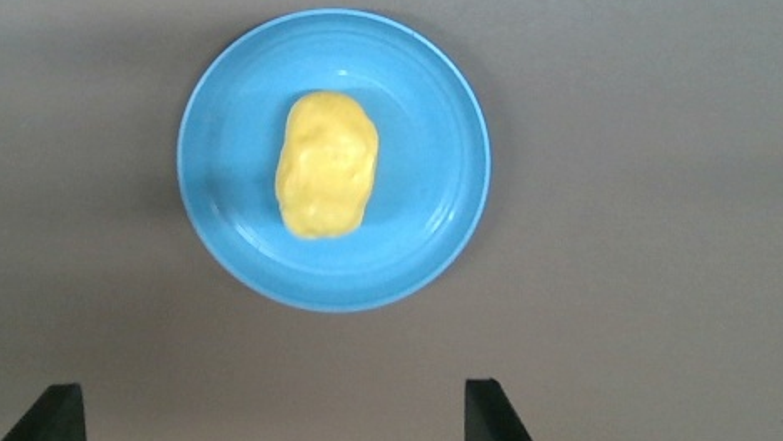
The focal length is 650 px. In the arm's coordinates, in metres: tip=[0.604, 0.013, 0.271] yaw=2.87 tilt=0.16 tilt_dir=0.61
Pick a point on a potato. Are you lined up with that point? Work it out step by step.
Potato: pixel (329, 164)
Where the gripper would land: (334, 172)
Offset right in the picture ≈ -0.003 m
Offset up in the picture ≈ 0.004 m
Picture right, in the arm's axes = (cos(yaw), sin(yaw)) = (cos(2.87), sin(2.87)) = (-0.963, 0.268)
Picture up, in the arm's axes = (-sin(yaw), cos(yaw)) = (-0.268, -0.963)
Move = offset right × picture right + offset up × picture up = -0.003 × (-0.963, 0.268) + 0.004 × (-0.268, -0.963) = (0.002, -0.005) m
Target = tip + move = (0.604, 0.013) + (0.002, -0.005) = (0.606, 0.008) m
Length of the move = √(0.002² + (-0.005)²) = 0.005 m
Lined up (within 0.02 m)? 0.005 < 0.02, so yes
